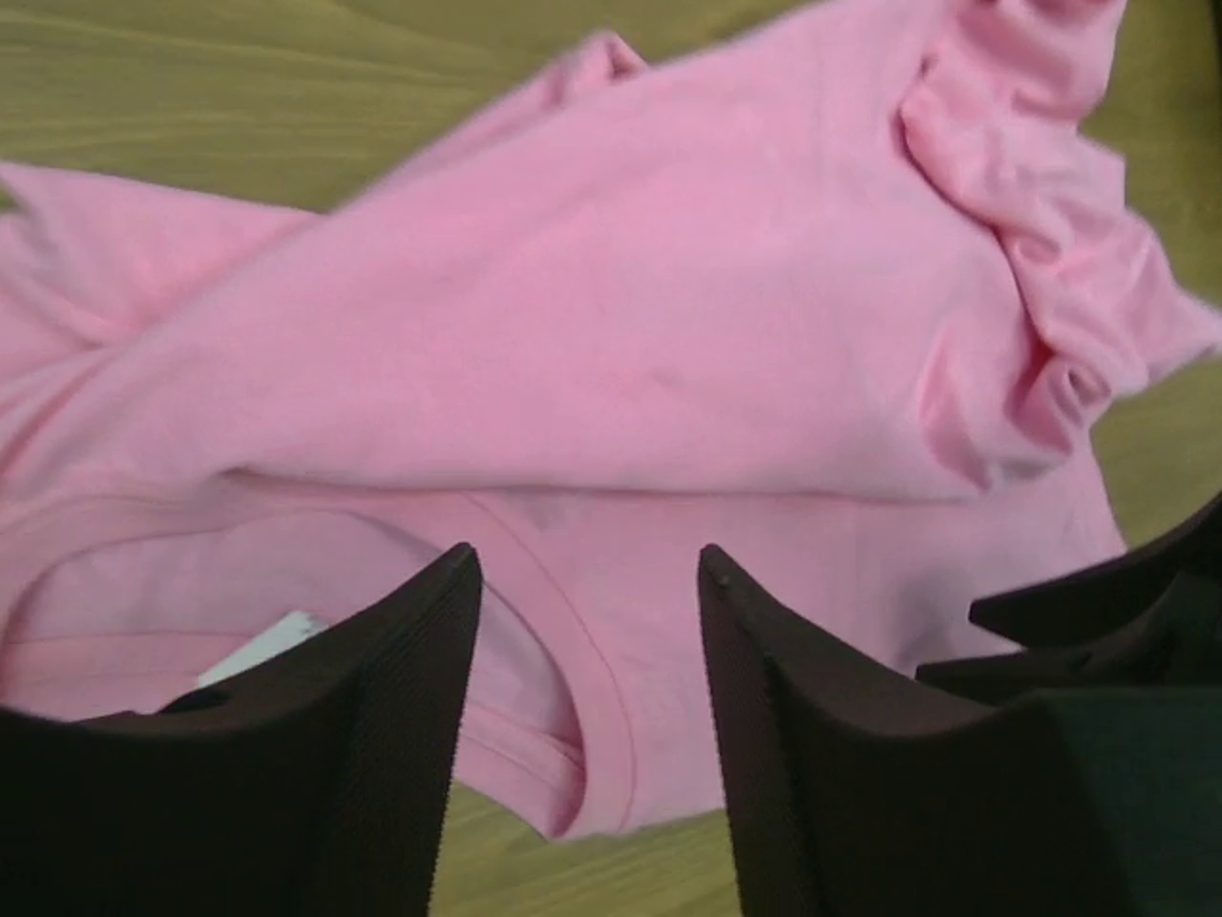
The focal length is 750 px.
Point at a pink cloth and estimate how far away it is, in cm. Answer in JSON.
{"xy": [799, 295], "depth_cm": 29.8}
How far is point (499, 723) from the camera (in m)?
0.241
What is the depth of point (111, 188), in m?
0.203
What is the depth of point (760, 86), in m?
0.291
